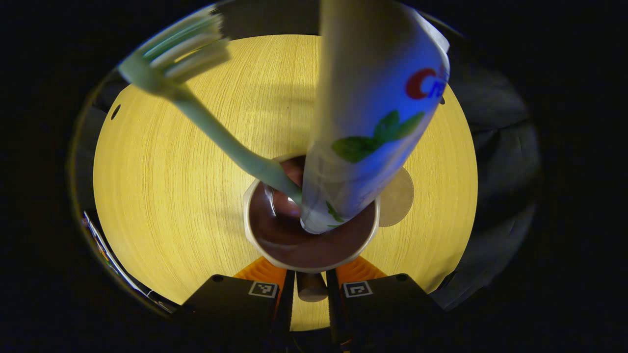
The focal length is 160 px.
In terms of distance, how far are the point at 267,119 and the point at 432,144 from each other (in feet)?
0.974

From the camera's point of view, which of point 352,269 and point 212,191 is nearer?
point 352,269

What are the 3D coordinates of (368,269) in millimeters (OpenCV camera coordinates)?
(35, 63, 79)

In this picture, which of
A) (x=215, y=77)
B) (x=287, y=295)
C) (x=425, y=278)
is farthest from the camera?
(x=425, y=278)

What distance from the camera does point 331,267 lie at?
8.7cm

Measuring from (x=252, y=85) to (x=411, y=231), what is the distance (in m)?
0.393

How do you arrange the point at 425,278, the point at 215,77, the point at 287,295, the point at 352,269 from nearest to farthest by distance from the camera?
the point at 287,295, the point at 352,269, the point at 215,77, the point at 425,278

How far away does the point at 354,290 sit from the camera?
0.179 ft

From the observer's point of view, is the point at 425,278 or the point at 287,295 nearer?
the point at 287,295

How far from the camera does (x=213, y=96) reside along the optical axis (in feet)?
0.633

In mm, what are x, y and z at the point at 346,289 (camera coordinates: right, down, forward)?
(16, 59, 57)

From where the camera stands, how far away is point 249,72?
192mm

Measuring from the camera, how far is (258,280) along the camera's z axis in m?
0.068

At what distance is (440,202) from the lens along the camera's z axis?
9.27 inches

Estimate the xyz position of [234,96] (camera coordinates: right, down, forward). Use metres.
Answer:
(-0.126, -0.154, 0.197)

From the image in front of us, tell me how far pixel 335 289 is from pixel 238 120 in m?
0.247

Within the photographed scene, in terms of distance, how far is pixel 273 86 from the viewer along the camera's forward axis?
7.95 inches

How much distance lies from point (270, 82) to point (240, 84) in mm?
53

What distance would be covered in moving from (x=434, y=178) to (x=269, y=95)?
0.331 meters

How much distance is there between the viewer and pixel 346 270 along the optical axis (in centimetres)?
8.0

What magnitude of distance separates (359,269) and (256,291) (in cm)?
6.1

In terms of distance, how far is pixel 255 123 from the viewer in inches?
7.99

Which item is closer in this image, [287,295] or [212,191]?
[287,295]
